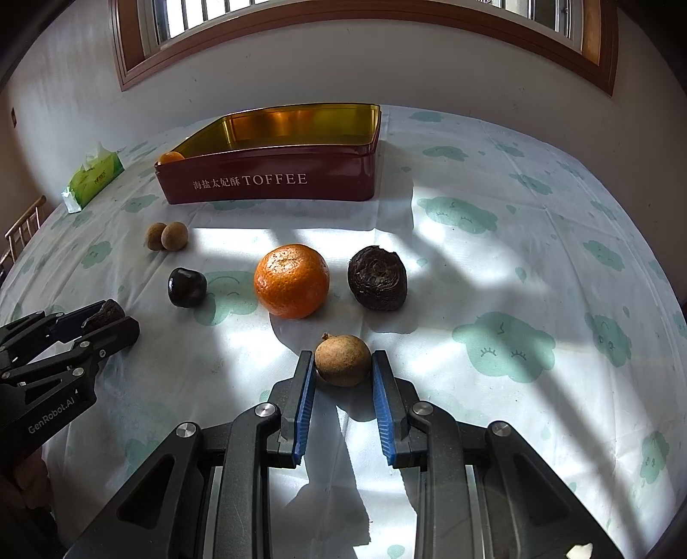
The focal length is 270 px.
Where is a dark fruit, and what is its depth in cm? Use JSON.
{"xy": [378, 280], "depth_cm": 13.9}
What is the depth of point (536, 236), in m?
0.188
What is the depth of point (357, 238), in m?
0.186
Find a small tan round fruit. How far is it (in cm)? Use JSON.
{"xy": [342, 357], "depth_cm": 10.9}
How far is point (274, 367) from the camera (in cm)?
12.9
